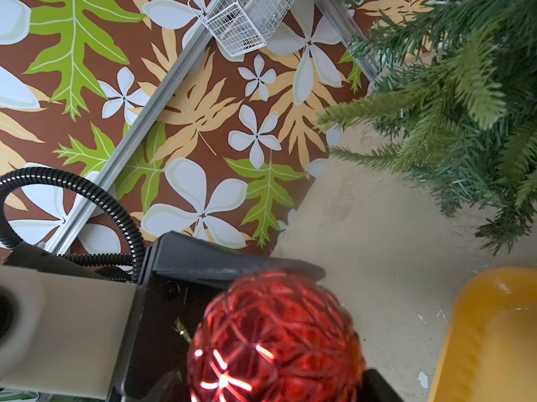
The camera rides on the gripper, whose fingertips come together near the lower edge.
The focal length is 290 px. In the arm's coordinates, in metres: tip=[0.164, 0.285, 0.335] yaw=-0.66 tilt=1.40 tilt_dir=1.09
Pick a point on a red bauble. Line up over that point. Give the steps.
Red bauble: pixel (276, 358)
Where the gripper would land: (271, 386)
Offset right in the picture ≈ 0.020 m
Offset up in the picture ≈ -0.005 m (measured in the arm's xy plane; from this camera angle, the point appears above the landing spot)
Picture right, in the arm's axes = (cos(yaw), sin(yaw)) = (cos(-0.66), sin(-0.66)) = (0.790, -0.613)
Picture up, in the arm's axes = (-sin(yaw), cos(yaw)) = (0.613, 0.790)
Move = offset right × picture right + offset up × picture up = 0.020 × (0.790, -0.613) + (-0.005) × (0.613, 0.790) = (0.013, -0.016) m
Target = tip + move = (0.164, 0.285) + (0.013, -0.016) = (0.177, 0.269) m
Distance to move = √(0.013² + (-0.016)²) = 0.021 m
Lined up to begin with (within 0.02 m)? 0.021 ≥ 0.02, so no
